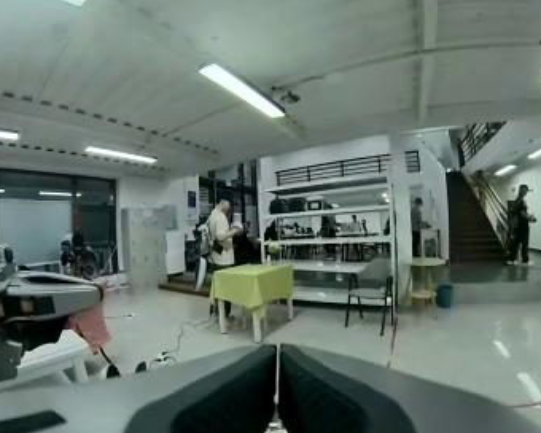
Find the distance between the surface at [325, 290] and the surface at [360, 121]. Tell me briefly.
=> About 2.72 m apart.
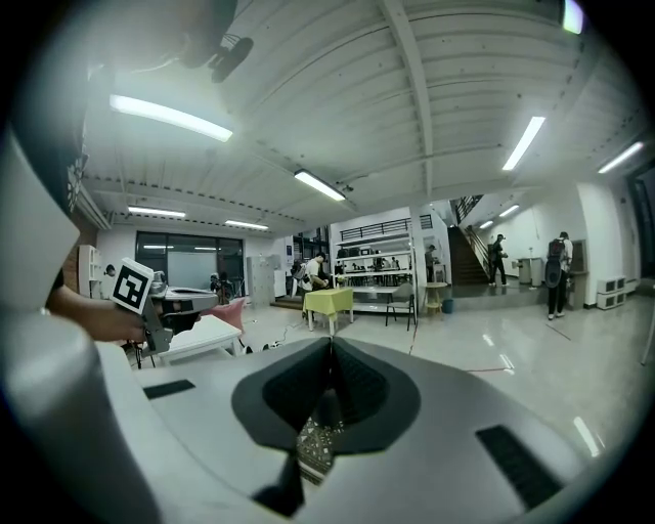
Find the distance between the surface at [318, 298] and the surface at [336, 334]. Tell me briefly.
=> About 0.73 m apart.
